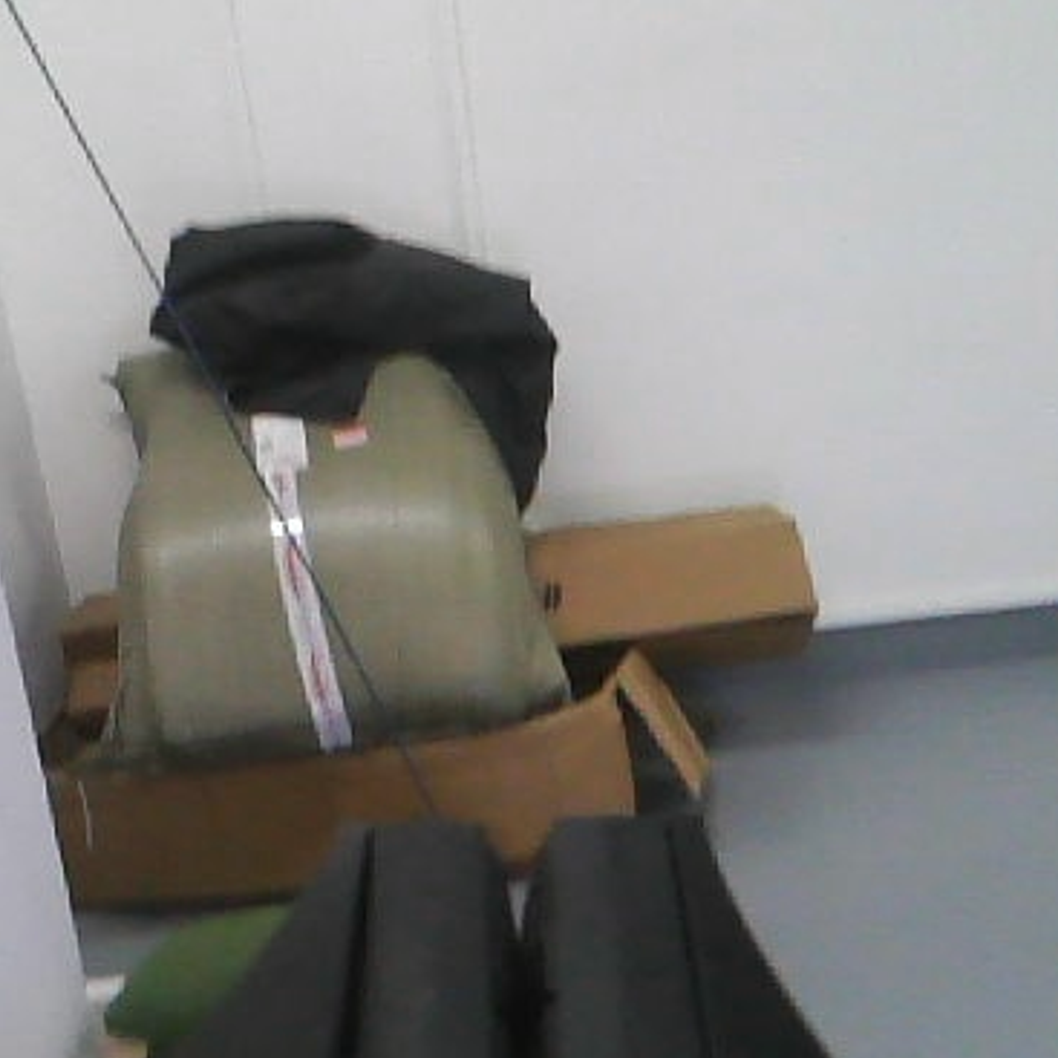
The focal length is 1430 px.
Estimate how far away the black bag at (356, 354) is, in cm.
215.2
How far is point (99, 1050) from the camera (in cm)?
168.2
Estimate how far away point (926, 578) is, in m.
2.535
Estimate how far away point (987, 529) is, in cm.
251.1
